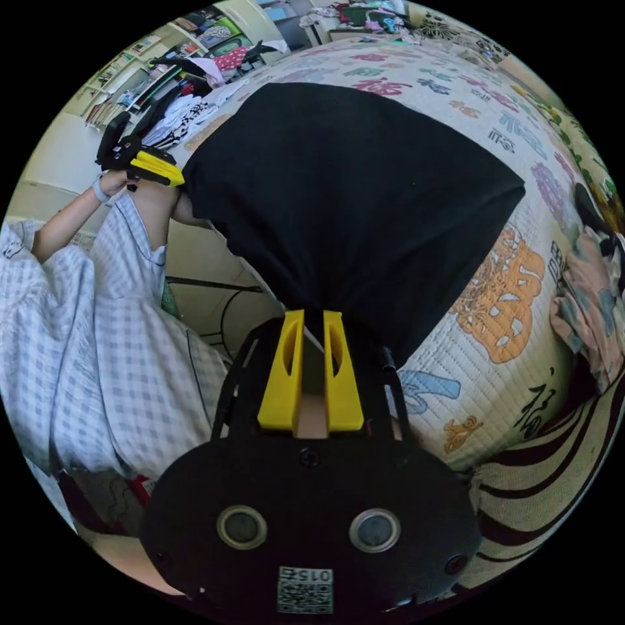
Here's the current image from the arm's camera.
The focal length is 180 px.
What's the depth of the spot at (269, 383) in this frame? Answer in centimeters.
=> 7.2
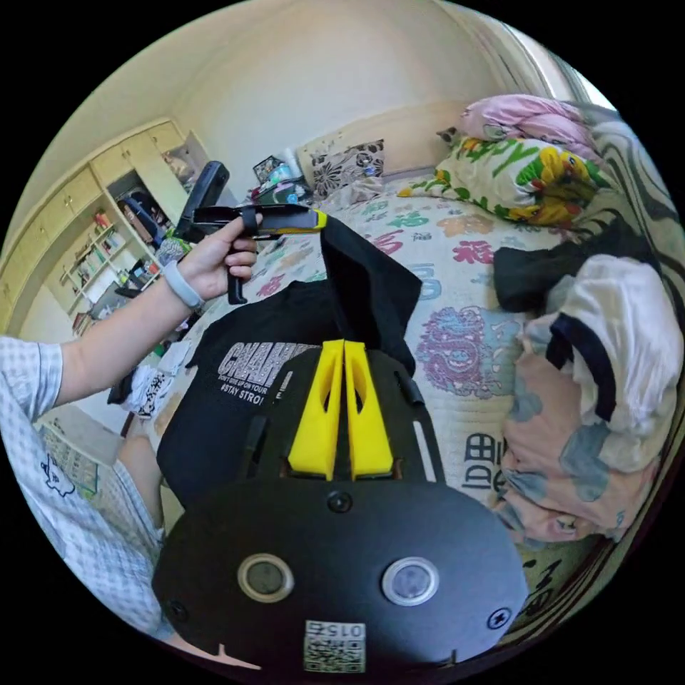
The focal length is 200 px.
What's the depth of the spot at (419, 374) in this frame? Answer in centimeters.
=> 27.0
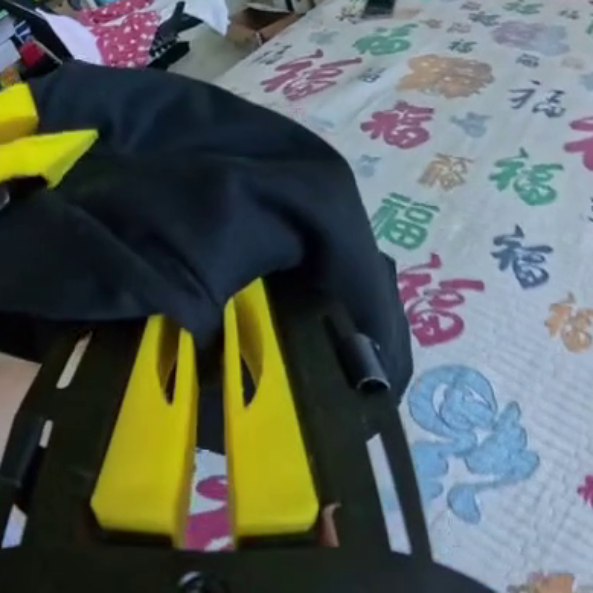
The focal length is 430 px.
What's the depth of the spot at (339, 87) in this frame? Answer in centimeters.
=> 82.9
